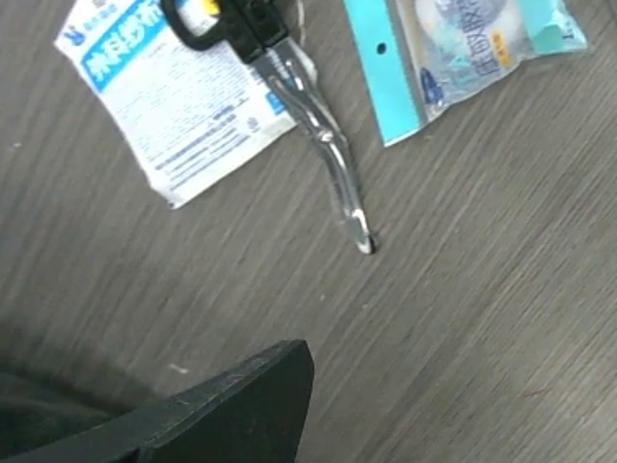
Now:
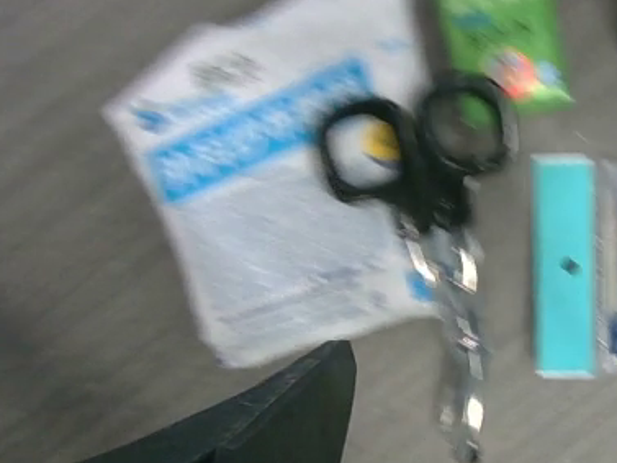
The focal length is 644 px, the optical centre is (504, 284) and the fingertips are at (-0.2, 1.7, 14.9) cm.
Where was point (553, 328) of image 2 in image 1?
[385, 103]
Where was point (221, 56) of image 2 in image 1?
out of view
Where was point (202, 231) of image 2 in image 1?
[124, 105]
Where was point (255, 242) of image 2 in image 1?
[160, 104]
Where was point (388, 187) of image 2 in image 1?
[221, 28]
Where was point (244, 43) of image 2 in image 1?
out of view
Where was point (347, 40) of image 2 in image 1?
out of view
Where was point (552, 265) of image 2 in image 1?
[371, 54]
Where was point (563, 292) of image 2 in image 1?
[384, 70]
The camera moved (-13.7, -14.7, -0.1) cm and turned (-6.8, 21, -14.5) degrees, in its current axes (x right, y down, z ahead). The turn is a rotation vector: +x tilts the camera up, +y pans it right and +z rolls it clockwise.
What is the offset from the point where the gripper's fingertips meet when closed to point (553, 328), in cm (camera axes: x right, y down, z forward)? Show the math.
In image 1: (385, 103)
Lens distortion: small
With the camera's turn undone = (385, 103) rotated by (6.8, -21, 14.5) degrees = (173, -78)
Disparity in y = -78 - 328 = -406 px
Pixels from centre = -78 - 284 = -362 px
Depth = (focal length * move down - pixels from centre * move ahead) / disparity = (644 * (-14.7) - (-362) * (-0.1)) / (-406) = (-9466.8 - 36.2) / (-406) = -9503 / (-406) = 23.4 cm
Right of the camera = (x - centre x) * depth / focal length = (553 - 504) * 23.4 / 644 = 1.8 cm
Down from the camera = (y - centre y) * depth / focal length = (328 - 284) * 23.4 / 644 = 1.6 cm
From the fingertips = (right, down, depth) - fingertips = (1.8, 1.6, 23.4) - (-0.2, 1.7, 14.9) = (2.0, -0.1, 8.5) cm
Would closing now pinch that exact spot? no
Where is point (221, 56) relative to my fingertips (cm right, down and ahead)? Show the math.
In image 1: out of view, so can't triangulate
Depth by eye: about 18.7 cm
Right of the camera = (x - centre x) * depth / focal length = (221 - 504) * 18.7 / 644 = -8.2 cm
Down from the camera = (y - centre y) * depth / focal length = (56 - 284) * 18.7 / 644 = -6.6 cm
From the fingertips = (right, down, depth) - fingertips = (-8.2, -6.6, 18.7) - (-0.2, 1.7, 14.9) = (-8.0, -8.3, 3.8) cm
Would closing now pinch that exact spot? no
